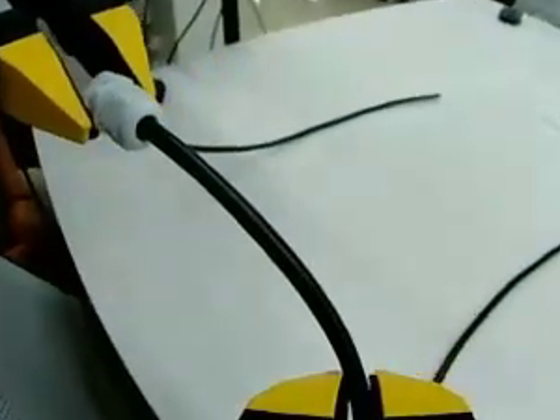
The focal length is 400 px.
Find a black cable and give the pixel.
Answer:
[273, 251]

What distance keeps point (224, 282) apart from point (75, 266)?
0.456 feet

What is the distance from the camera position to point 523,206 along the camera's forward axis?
34.8 centimetres

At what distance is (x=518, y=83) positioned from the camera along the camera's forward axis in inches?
21.61

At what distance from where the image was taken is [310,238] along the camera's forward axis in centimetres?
33.1

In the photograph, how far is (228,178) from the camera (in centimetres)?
38.7

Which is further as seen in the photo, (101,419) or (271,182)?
(271,182)

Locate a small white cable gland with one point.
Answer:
[116, 111]

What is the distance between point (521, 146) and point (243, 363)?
40.7 cm

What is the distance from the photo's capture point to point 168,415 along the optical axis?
226 millimetres

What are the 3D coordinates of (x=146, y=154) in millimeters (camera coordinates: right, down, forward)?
(-150, -59, 419)

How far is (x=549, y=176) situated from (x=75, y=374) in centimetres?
51.0

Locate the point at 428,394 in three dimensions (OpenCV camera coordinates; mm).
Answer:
(35, 47, 86)

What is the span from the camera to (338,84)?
1.711 feet

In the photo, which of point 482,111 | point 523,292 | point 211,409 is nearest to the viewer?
point 211,409

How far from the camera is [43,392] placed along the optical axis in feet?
0.705

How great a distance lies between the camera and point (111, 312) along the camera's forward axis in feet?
0.918

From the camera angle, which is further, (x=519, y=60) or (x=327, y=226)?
(x=519, y=60)

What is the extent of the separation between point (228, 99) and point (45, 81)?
0.395 meters
